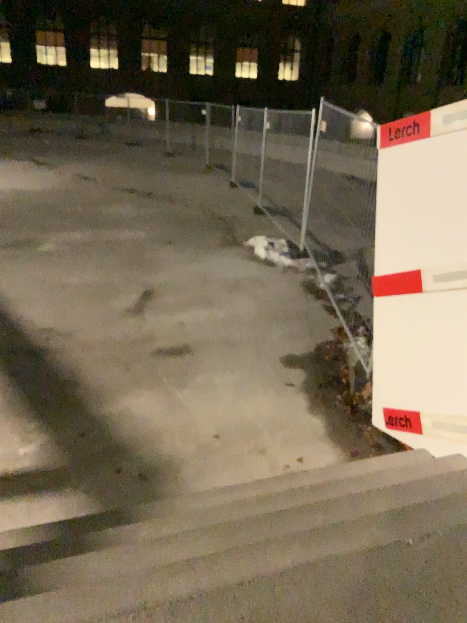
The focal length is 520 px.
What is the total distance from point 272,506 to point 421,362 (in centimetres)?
149

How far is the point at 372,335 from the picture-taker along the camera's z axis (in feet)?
12.5

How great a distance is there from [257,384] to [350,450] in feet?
3.35

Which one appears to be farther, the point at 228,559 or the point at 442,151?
the point at 442,151

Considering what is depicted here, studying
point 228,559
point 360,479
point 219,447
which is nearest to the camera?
point 228,559

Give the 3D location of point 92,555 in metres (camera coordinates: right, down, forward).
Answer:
(-0.57, 1.02, 2.12)

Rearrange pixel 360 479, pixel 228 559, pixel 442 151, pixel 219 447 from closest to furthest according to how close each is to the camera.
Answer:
1. pixel 228 559
2. pixel 360 479
3. pixel 442 151
4. pixel 219 447

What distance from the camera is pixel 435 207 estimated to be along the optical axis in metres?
3.13

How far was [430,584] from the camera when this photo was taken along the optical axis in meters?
1.64

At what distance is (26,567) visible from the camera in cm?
205

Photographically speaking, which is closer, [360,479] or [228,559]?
[228,559]

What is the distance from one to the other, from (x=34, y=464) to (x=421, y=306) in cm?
264

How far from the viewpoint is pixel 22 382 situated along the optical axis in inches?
160

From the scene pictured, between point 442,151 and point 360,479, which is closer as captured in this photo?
point 360,479

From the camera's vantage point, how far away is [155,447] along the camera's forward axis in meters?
3.49

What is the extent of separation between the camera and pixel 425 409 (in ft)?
11.0

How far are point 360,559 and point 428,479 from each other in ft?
2.81

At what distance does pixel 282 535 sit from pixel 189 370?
2.46 meters

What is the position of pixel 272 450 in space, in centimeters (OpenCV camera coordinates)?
(27, 97, 349)

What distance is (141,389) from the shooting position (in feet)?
13.5

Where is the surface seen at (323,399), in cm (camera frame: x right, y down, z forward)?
(71, 74, 411)

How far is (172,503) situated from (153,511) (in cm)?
12

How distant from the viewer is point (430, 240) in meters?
3.20
